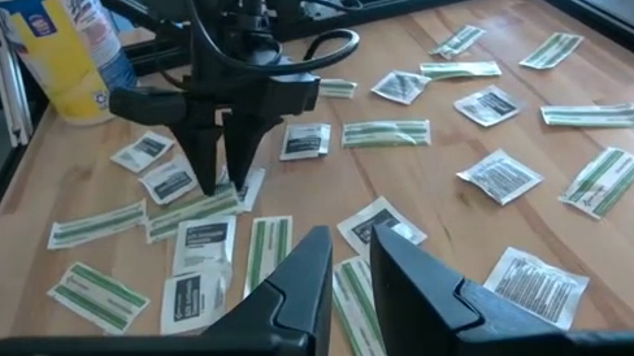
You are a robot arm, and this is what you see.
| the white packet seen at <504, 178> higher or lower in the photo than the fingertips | Higher |
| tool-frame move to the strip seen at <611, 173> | Right 238mm / down 69mm / forward 241mm |
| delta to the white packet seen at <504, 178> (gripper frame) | Right 151mm / down 77mm / forward 250mm |
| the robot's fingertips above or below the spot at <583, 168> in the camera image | Below |
